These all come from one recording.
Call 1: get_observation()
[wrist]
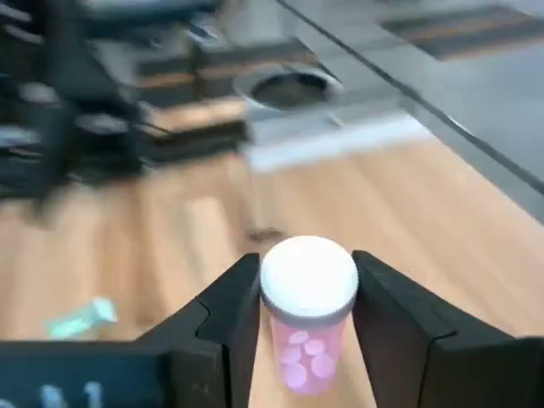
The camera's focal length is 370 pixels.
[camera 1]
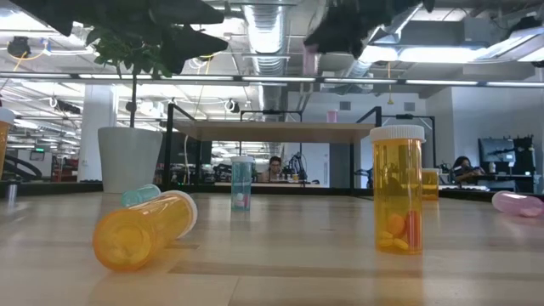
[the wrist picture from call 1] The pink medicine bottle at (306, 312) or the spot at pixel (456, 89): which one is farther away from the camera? the spot at pixel (456, 89)
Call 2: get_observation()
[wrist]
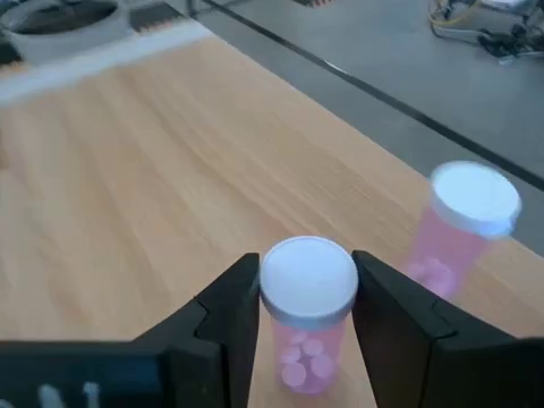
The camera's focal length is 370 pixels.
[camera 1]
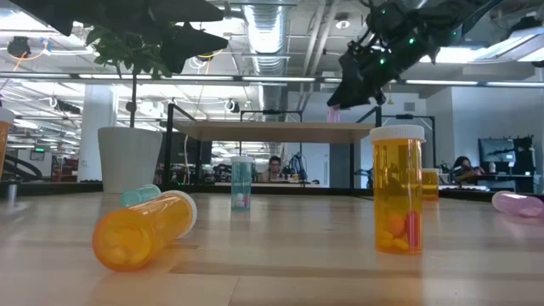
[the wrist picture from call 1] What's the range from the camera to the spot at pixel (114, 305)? around 41.9 cm
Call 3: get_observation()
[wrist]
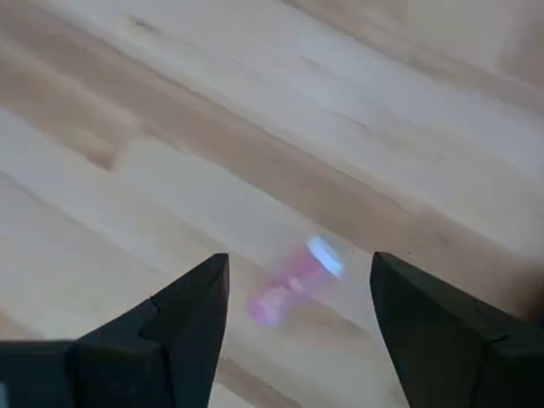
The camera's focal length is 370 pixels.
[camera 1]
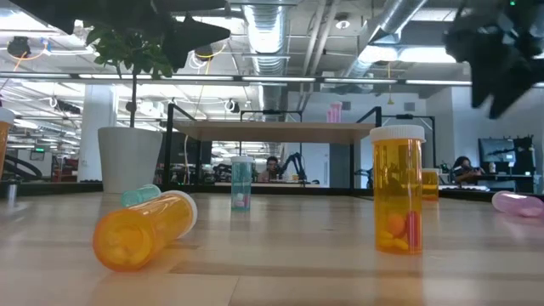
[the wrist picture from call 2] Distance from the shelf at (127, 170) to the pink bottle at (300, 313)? around 17.5 cm
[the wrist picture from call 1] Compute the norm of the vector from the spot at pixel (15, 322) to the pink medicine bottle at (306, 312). around 44.9 cm
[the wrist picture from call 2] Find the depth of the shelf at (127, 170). around 22.6 cm
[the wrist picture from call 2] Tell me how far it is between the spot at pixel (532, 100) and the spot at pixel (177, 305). around 239.3 cm
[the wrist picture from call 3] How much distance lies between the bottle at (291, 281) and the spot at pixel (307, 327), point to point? around 3.4 cm
